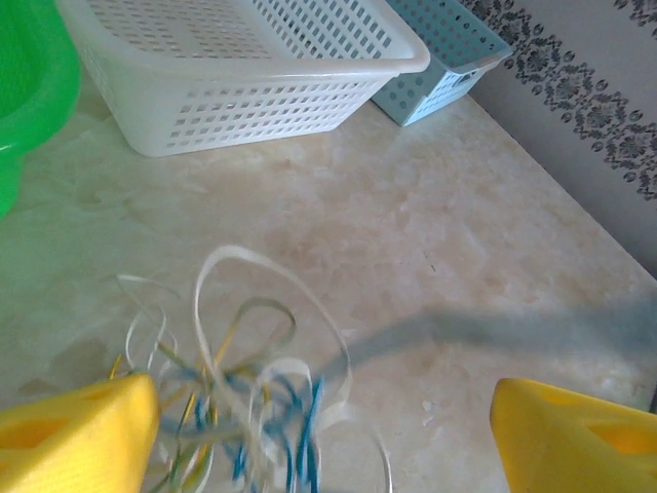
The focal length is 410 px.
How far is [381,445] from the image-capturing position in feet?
0.789

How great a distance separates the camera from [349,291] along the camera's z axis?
0.296 m

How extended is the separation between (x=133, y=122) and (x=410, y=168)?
26.8 cm

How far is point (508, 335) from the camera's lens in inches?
13.38

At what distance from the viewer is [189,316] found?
0.236 metres

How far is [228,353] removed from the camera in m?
0.234

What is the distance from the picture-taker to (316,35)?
39.2 cm

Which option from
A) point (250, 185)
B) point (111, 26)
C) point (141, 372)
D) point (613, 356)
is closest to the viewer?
point (141, 372)

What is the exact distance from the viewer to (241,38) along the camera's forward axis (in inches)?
16.13

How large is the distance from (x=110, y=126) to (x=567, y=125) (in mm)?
598

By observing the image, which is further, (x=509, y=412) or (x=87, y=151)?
(x=87, y=151)

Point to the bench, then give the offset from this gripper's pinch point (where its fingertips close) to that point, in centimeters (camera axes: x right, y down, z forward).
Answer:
[462, 257], offset (12.9, -2.7, 27.8)

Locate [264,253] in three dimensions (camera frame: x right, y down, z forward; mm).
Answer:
(-40, 2, 283)

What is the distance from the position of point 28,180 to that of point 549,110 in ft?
2.122

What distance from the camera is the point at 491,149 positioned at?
0.520 meters

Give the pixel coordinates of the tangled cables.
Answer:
[257, 406]

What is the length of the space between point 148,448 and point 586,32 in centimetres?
68.2

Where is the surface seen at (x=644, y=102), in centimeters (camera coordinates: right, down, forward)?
(41.7, -19.1, 51.7)
